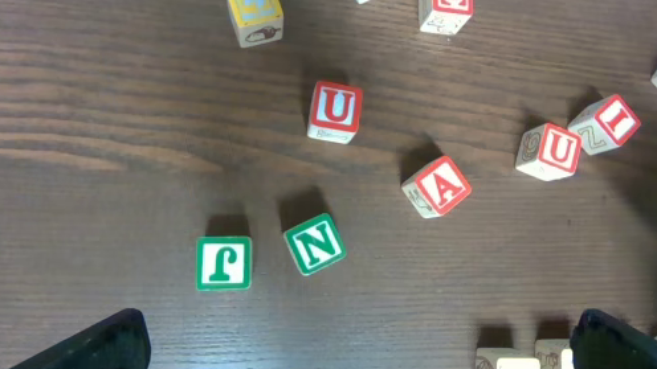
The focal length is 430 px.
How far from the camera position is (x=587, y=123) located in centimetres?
30.4

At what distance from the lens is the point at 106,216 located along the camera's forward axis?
0.913 ft

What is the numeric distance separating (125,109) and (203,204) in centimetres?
8.1

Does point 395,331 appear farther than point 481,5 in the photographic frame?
No

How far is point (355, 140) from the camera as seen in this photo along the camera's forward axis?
1.003ft

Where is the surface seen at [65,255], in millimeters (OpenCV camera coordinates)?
(-160, 44, 272)

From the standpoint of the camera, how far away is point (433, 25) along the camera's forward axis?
316 millimetres

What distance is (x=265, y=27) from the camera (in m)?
0.284

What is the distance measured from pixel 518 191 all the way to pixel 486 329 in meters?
0.105

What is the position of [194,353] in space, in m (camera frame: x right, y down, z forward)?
(-0.083, 0.106, 0.273)

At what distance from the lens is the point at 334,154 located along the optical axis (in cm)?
30.2

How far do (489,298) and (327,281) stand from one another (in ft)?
0.386

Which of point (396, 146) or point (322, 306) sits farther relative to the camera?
point (396, 146)

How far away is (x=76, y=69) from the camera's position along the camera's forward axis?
0.289m

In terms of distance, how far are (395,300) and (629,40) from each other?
299mm

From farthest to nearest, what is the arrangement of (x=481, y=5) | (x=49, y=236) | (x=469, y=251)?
(x=481, y=5) → (x=469, y=251) → (x=49, y=236)

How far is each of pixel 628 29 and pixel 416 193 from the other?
25.1cm

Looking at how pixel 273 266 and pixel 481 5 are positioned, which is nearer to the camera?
pixel 273 266

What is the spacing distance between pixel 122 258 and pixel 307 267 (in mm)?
117

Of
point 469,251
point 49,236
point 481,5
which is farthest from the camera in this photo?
point 481,5

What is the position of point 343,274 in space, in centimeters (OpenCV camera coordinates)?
(1.1, 6.1, 29.1)

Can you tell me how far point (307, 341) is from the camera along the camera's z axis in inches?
11.12

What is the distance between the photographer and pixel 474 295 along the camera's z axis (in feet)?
0.987
